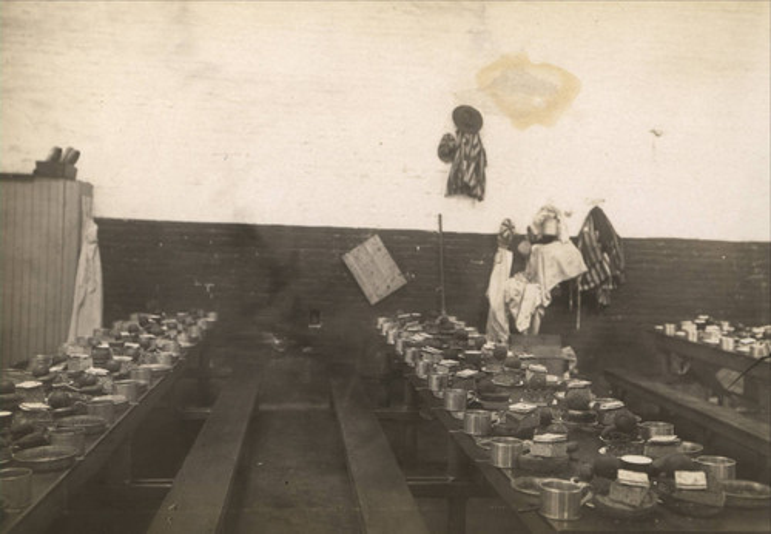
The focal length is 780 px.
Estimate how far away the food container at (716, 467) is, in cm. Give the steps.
Edge pixels: (696, 460), (736, 461)
Real span ≈ 13.5 cm
Span in the image = sqrt((736 - 696)^2 + (461 - 460)^2) = 40 px
Depth = focal length * real span / span in the image = 780 * 13.5 / 40 = 263.2 cm
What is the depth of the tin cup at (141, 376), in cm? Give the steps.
Edge pixels: (130, 375), (152, 375)
Real span ≈ 12.5 cm
Span in the image = 152 - 130 = 22 px
Depth = focal length * real span / span in the image = 780 * 12.5 / 22 = 443.2 cm
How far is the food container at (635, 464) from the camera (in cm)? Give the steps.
Edge pixels: (618, 460), (652, 465)
Real span ≈ 11.4 cm
Span in the image = sqrt((652 - 618)^2 + (465 - 460)^2) = 34 px
Depth = focal length * real span / span in the image = 780 * 11.4 / 34 = 261.5 cm
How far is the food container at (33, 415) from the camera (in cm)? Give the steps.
Edge pixels: (17, 416), (53, 417)
Real span ≈ 15.3 cm
Span in the image = sqrt((53 - 17)^2 + (417 - 416)^2) = 36 px
Depth = focal length * real span / span in the image = 780 * 15.3 / 36 = 331.5 cm
